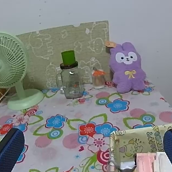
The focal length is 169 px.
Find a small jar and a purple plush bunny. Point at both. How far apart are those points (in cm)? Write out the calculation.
Small jar: at (99, 79), depth ~ 71.3 cm
Purple plush bunny: at (128, 68), depth ~ 65.8 cm
Gap across the image ~ 12.3 cm
Depth gap = 71.3 - 65.8 = 5.5 cm
Straight-line distance = sqrt(gap across the image**2 + depth gap**2) = sqrt(12.3**2 + 5.5**2) = 13.5 cm
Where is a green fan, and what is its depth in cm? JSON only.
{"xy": [4, 66], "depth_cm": 52.8}
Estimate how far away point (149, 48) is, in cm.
75.5
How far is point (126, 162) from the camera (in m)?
0.321
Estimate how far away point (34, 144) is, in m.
0.436
